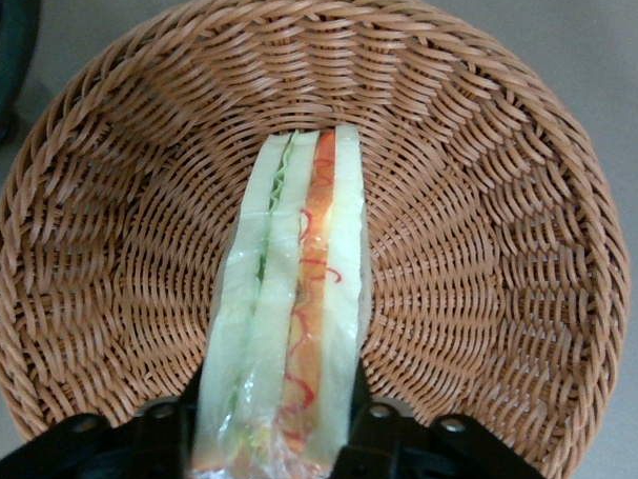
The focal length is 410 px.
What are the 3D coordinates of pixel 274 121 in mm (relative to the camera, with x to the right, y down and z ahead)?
(-23, -62, 215)

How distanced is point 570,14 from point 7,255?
0.310 meters

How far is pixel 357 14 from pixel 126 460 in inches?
6.95

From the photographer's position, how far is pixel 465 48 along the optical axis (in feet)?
0.563

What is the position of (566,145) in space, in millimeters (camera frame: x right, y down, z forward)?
(107, -40, 176)

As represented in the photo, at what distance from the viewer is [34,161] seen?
0.574 feet

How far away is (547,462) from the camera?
19.3 centimetres

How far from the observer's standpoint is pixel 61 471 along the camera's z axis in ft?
0.304

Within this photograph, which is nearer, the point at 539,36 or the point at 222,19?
the point at 222,19

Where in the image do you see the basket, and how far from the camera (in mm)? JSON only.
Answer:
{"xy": [480, 197], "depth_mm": 224}

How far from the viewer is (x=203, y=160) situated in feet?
0.711

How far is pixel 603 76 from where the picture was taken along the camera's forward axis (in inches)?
9.06

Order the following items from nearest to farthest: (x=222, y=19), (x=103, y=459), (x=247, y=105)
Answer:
(x=103, y=459) < (x=222, y=19) < (x=247, y=105)

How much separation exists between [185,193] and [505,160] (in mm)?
164

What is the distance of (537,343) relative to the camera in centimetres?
21.0

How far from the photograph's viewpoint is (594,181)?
0.181m

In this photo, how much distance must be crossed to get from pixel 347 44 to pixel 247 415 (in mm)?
159

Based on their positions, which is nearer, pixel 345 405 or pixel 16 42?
pixel 345 405

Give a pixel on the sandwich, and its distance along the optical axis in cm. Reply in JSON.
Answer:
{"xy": [296, 302], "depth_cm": 13.5}
